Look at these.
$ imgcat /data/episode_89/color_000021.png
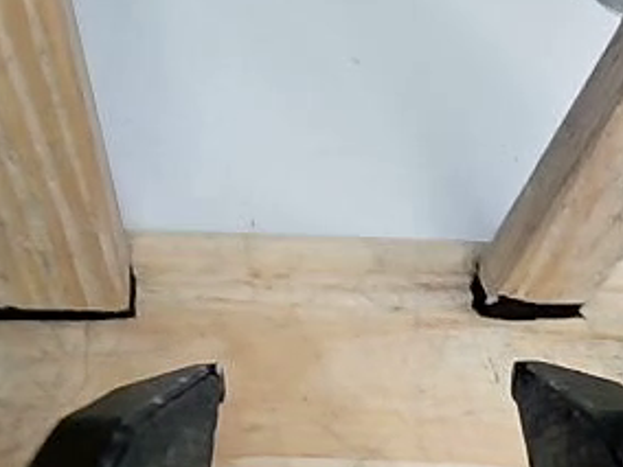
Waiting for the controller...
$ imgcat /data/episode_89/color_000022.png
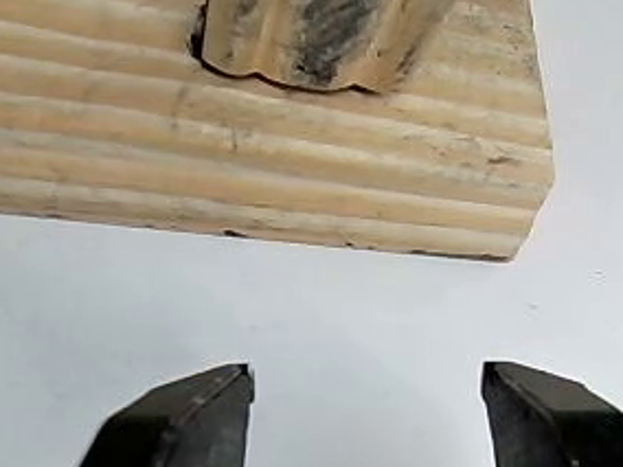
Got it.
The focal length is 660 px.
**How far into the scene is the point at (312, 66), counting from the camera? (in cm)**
13.3 cm

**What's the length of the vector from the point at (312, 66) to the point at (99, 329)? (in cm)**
6.3 cm

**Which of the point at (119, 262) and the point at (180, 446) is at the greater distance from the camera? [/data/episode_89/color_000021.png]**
the point at (119, 262)

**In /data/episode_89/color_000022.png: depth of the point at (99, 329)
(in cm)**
12.5 cm

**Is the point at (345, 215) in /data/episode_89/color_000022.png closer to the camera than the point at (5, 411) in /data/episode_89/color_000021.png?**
yes

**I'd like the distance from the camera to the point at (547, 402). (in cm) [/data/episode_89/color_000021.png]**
8.6 cm

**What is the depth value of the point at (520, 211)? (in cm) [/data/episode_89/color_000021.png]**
20.5 cm

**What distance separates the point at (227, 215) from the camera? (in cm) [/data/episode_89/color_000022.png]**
14.0 cm

